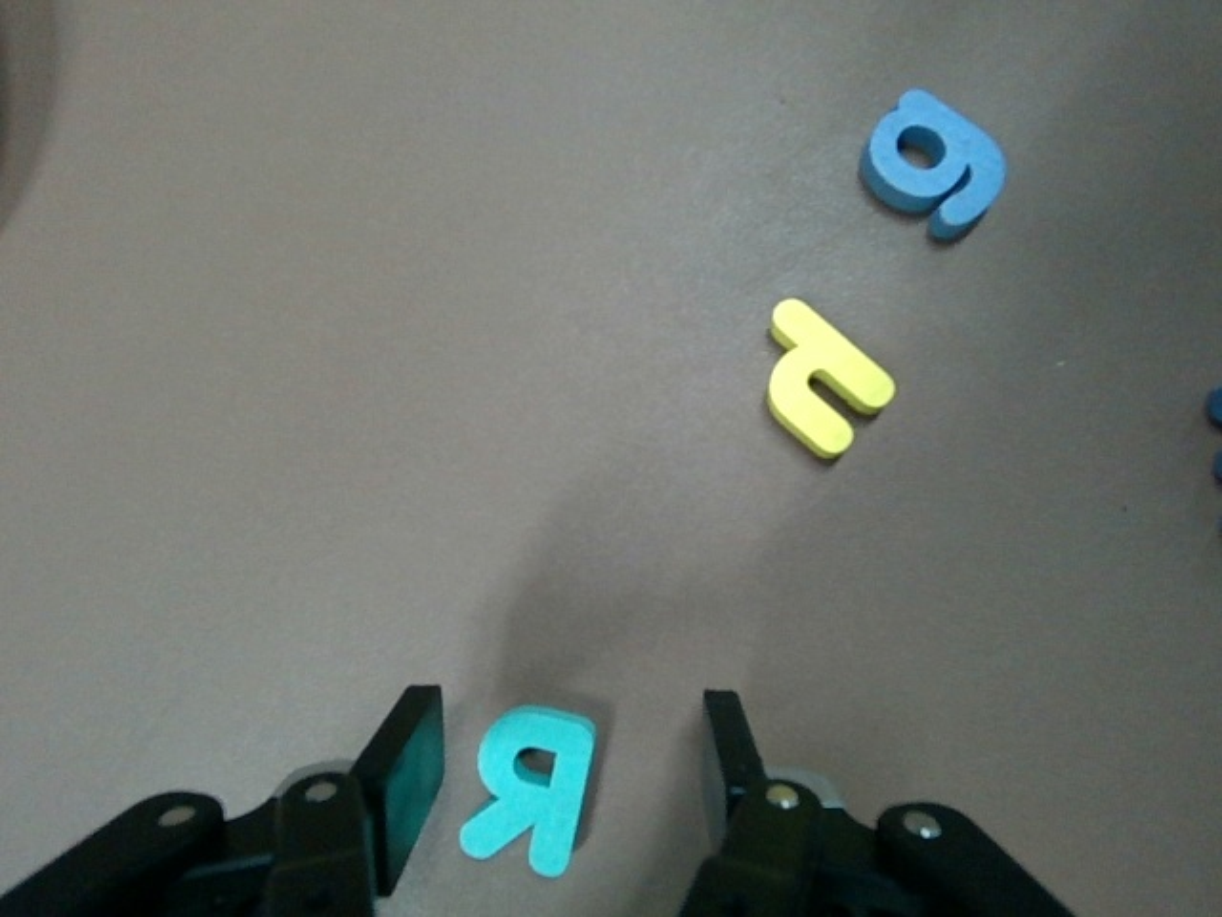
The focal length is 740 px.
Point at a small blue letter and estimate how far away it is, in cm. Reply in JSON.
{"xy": [527, 801], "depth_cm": 16.7}
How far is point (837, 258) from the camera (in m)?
0.180
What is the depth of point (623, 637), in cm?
17.5
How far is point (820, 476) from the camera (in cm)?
17.5
